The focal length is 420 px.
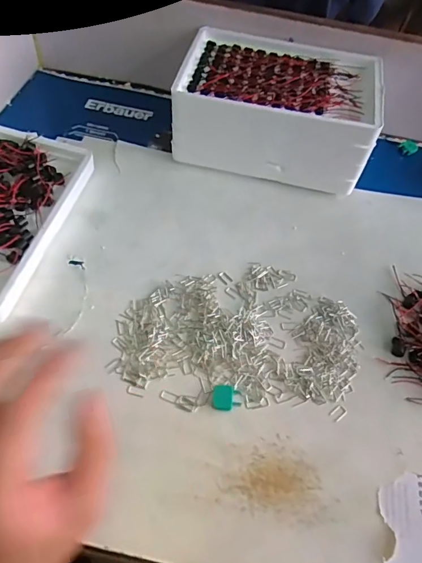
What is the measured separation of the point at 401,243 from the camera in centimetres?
49.4

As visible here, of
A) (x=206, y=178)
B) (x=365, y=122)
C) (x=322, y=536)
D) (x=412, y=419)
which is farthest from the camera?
(x=206, y=178)

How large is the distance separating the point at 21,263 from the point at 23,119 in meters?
0.263

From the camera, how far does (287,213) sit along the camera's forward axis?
1.686 ft

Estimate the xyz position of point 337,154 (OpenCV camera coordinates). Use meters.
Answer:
(0.148, -0.147, 0.489)

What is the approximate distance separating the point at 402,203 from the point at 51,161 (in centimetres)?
43.3

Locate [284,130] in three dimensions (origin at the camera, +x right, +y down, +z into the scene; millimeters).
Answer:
(85, -173, 483)

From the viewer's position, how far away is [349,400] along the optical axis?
1.282ft

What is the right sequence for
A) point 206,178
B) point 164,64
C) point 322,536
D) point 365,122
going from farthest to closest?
point 164,64 > point 206,178 > point 365,122 > point 322,536

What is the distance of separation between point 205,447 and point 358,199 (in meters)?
0.353

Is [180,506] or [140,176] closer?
[180,506]

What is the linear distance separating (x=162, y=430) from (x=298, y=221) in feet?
0.952

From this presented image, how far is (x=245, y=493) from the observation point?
1.122 ft

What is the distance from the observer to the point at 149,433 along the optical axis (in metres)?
0.360

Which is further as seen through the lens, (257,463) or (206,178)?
(206,178)

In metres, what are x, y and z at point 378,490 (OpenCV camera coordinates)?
(0.140, 0.174, 0.350)

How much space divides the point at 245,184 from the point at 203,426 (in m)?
0.300

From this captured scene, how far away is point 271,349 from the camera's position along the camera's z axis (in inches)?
16.29

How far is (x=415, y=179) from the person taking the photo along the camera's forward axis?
57.1 centimetres

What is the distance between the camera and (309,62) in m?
0.535

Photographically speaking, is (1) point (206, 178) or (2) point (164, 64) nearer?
(1) point (206, 178)

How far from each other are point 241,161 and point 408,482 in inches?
15.06

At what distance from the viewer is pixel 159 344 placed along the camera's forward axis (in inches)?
15.99
